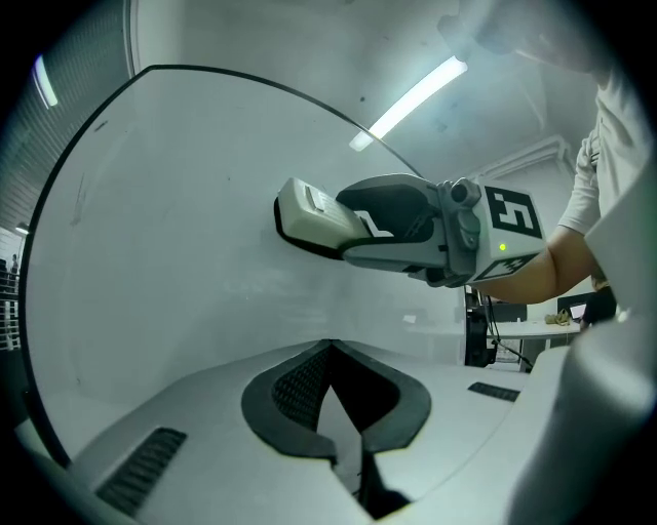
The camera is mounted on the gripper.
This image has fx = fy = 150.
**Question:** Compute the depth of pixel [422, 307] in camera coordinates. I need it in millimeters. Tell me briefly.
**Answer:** The distance from the camera to pixel [422, 307] is 320 millimeters.

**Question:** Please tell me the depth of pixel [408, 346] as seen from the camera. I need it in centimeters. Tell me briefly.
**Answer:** Along the camera's viewing axis, pixel [408, 346] is 26.5 centimeters out.

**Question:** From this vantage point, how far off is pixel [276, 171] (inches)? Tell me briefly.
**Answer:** The range from the camera to pixel [276, 171] is 7.0 inches.

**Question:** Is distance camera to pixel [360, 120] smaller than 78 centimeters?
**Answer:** no

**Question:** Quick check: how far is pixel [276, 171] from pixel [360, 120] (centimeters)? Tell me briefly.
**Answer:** Straight-line distance, pixel [276, 171] to pixel [360, 120]: 202.7 centimeters.

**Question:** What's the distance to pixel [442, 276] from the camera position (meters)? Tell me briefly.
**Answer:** Pixel [442, 276] lies at roughly 0.146 meters from the camera.

